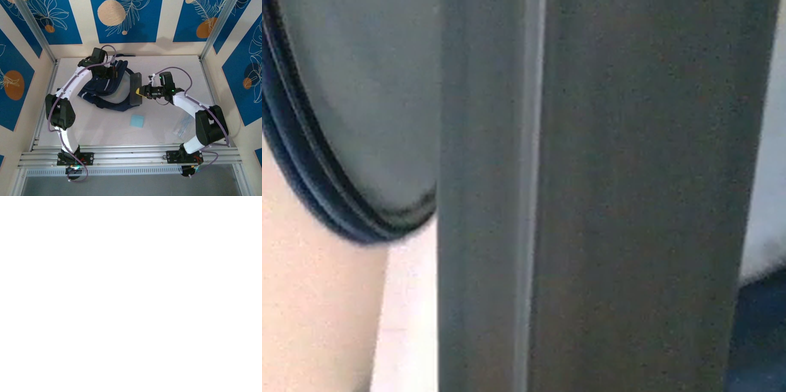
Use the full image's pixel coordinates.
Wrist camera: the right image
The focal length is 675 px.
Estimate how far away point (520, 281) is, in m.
0.06
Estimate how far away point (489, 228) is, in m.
0.06
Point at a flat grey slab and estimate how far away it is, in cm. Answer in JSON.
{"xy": [584, 206], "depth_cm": 5.5}
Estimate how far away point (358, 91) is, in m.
0.18
